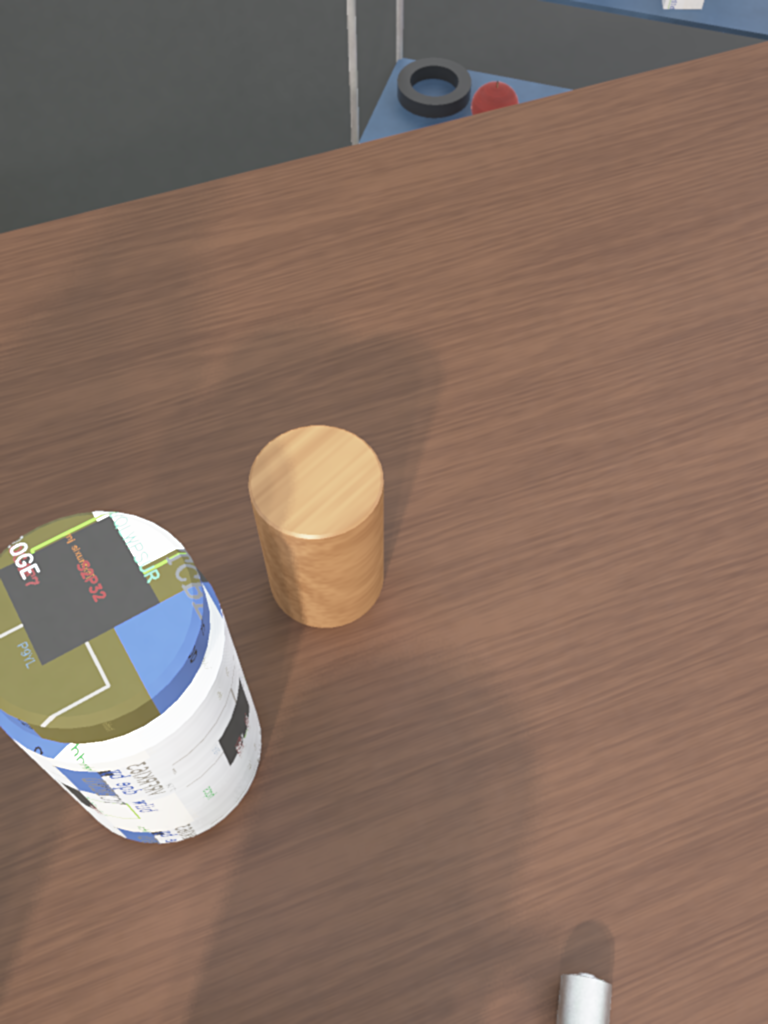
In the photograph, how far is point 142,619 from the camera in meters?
0.225

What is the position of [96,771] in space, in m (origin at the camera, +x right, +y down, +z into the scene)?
(-0.069, 0.062, 0.234)

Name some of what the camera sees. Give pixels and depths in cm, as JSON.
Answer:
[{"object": "cylinder", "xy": [320, 523], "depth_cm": 29.0}]

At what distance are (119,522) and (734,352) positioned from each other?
0.278 metres

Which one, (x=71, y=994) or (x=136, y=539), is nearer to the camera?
(x=136, y=539)

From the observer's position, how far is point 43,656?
0.724 feet

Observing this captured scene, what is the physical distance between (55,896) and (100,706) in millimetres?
119

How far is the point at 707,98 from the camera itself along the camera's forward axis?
19.33 inches

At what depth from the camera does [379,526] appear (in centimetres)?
30.9

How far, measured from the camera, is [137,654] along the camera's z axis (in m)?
0.221

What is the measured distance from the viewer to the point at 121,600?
0.228m

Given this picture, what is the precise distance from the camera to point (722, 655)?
0.339 metres

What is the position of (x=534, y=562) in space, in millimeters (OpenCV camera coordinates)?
(55, 18, 357)

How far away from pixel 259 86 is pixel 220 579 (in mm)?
1409

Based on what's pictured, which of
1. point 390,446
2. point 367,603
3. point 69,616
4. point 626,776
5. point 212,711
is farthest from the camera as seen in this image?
point 390,446

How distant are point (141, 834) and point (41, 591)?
0.327 ft

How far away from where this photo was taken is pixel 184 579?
0.756ft

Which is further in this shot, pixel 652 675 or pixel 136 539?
pixel 652 675
